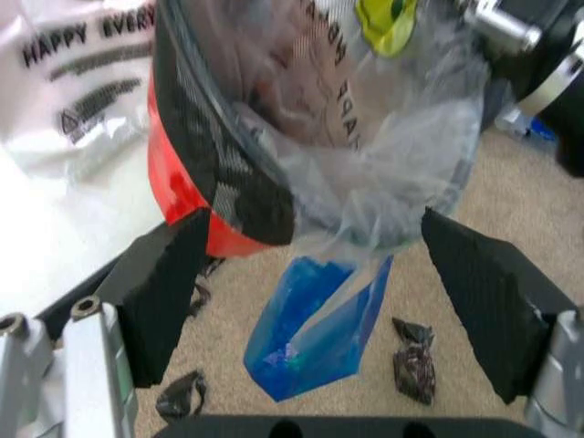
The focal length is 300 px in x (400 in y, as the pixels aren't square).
(1) Which lies at a shorter distance from the camera: the point at (520, 92) or the point at (428, 355)?
Solution: The point at (520, 92)
(2) The point at (478, 392) or the point at (568, 154), which one's closer?
Solution: The point at (568, 154)
(3) What's the distance between the point at (568, 154) and the point at (310, 399)? In m, please.
Solution: 0.352 m
(4) If I'm looking through this camera, how far away is the point at (23, 199)? In m, please.
Solution: 0.368 m
(5) Depth of the point at (310, 399) from the viewer? In m, please.
Solution: 0.420 m
(6) How far back from the lens is the point at (46, 279)? In m, please.
Solution: 0.426 m
